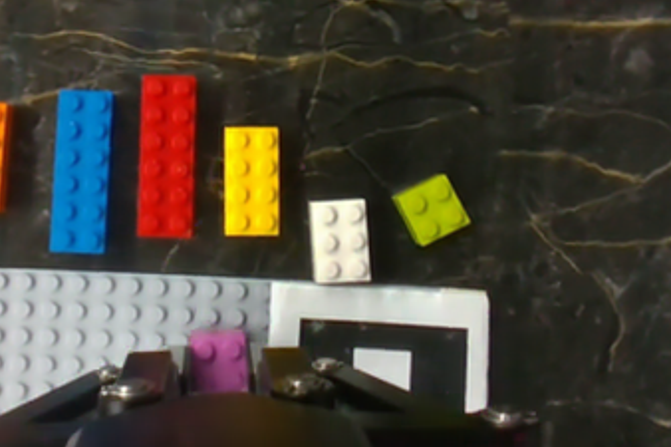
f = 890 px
Verify: width of the yellow brick at 251,173 > 1.5 inches? Return a boolean. Answer: false
